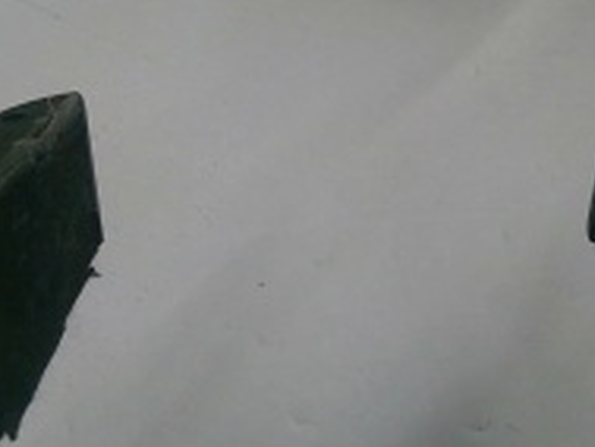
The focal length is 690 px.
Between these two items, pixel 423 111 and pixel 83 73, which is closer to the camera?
pixel 423 111

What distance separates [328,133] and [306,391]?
7.9cm

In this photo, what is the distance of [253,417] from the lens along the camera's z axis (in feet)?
0.483

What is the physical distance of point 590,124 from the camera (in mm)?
176

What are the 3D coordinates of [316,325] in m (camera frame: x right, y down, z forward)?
(0.004, 0.023, 0.157)

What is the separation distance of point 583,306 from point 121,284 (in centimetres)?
11.2

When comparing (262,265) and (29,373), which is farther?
(262,265)

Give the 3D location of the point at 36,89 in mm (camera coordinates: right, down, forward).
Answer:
(-94, -49, 247)

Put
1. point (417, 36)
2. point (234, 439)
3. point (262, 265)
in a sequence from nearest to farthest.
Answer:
point (234, 439) < point (262, 265) < point (417, 36)

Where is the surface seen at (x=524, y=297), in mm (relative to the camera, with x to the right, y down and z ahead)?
(50, 16, 150)

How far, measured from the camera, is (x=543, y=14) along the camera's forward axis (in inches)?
8.18

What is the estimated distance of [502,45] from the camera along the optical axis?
0.203m

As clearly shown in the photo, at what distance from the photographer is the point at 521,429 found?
132 mm

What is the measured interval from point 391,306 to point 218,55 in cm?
12.0

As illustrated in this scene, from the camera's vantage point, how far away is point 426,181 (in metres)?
0.177

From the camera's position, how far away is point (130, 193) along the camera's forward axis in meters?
0.200

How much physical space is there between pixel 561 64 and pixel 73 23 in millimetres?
186

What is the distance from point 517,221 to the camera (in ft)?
0.532

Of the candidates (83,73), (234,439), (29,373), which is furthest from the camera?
(83,73)

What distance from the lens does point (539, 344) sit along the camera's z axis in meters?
0.142

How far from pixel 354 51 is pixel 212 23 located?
2.38 inches

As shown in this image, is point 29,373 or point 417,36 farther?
point 417,36
